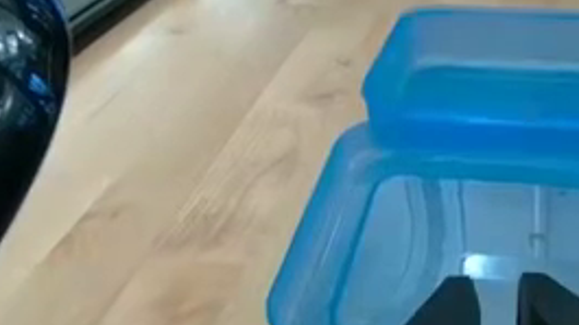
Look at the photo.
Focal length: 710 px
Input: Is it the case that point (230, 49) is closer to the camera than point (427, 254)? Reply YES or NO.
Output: NO.
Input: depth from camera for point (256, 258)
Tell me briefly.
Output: The depth is 32.7 centimeters.
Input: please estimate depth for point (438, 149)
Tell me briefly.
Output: Approximately 35.1 centimeters.
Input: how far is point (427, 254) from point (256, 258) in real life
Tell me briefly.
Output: My estimate is 7.7 centimeters.
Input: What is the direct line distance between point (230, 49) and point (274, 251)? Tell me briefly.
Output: I get 24.1 centimeters.
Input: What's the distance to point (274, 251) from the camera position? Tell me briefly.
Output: That's 33.0 centimeters.
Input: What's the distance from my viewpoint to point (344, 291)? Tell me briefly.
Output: Maybe 29.7 centimeters.
